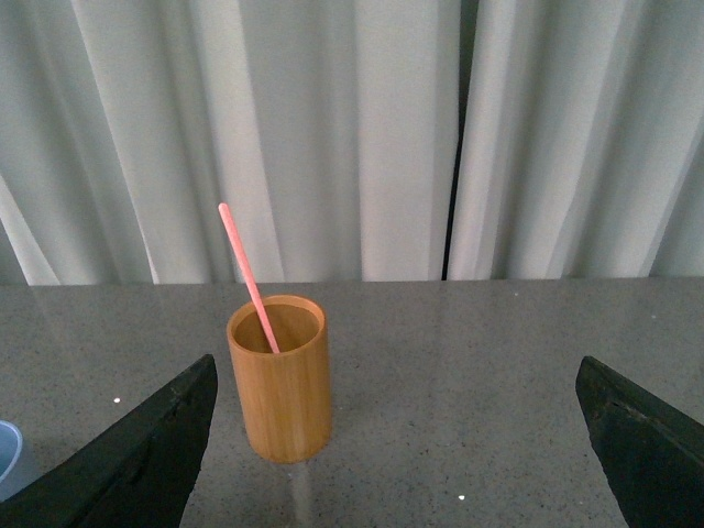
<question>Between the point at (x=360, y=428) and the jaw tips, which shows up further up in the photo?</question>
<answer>the jaw tips</answer>
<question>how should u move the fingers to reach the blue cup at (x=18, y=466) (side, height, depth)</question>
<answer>left by 22.5 centimeters / down by 18.2 centimeters / forward by 10.3 centimeters</answer>
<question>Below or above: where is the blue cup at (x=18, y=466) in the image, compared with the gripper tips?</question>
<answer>below</answer>
